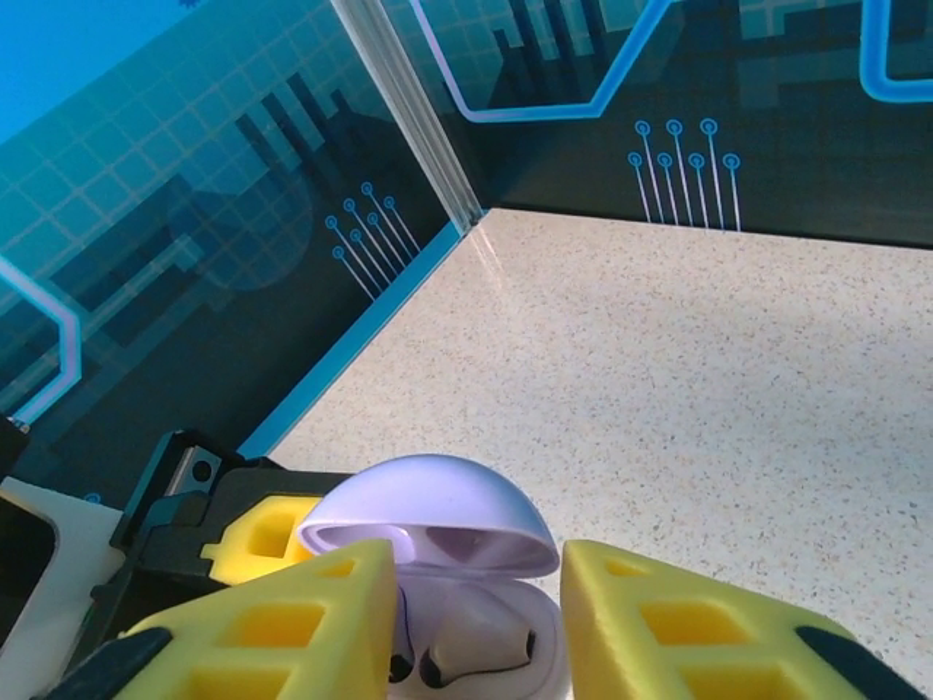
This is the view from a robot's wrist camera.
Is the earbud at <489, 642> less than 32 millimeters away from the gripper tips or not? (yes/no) yes
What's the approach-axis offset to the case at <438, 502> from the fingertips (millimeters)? about 6 millimeters
